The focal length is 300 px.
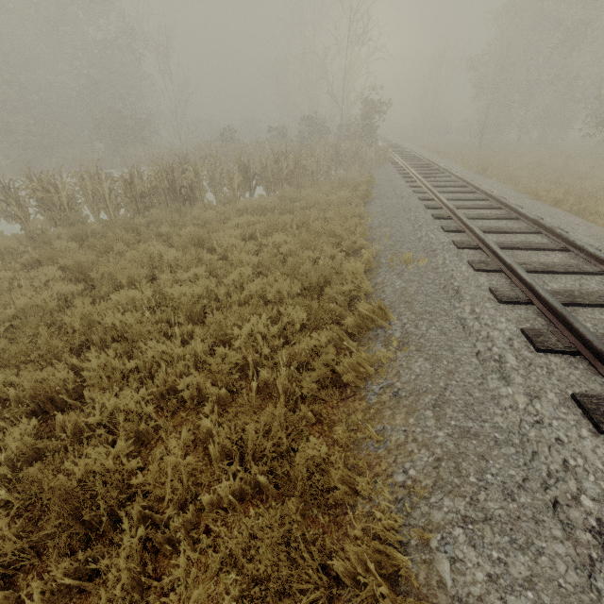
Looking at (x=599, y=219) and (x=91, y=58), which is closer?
(x=599, y=219)

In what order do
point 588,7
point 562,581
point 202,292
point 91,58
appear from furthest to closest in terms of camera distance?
point 91,58, point 588,7, point 202,292, point 562,581

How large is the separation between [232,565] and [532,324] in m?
4.14

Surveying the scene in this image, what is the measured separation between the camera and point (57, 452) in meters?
2.95

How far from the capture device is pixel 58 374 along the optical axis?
3547mm

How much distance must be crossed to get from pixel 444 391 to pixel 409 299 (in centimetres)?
187

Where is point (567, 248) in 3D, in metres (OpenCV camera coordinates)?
(4.99, -1.00, 5.67)

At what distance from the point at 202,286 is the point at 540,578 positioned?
510cm

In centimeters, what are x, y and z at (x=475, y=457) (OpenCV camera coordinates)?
(144, 129, 251)

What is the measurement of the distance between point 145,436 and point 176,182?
10089 mm

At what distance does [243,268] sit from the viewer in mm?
5590

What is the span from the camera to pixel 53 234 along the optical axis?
8672 mm

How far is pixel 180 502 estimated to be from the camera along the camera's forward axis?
2.70m

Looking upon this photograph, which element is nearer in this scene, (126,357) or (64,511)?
(64,511)

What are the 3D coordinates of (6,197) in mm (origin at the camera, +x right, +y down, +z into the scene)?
(-9613, -3388, 9812)

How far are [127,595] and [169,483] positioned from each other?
0.73 m

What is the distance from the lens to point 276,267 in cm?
653

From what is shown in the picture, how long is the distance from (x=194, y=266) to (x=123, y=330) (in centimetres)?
213

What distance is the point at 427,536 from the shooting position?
2021 mm

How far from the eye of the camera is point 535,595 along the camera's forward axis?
5.86 feet

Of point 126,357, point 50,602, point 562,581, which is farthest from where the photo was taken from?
point 126,357

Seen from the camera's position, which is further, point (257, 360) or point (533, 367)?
point (257, 360)

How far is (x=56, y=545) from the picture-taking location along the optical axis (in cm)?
252
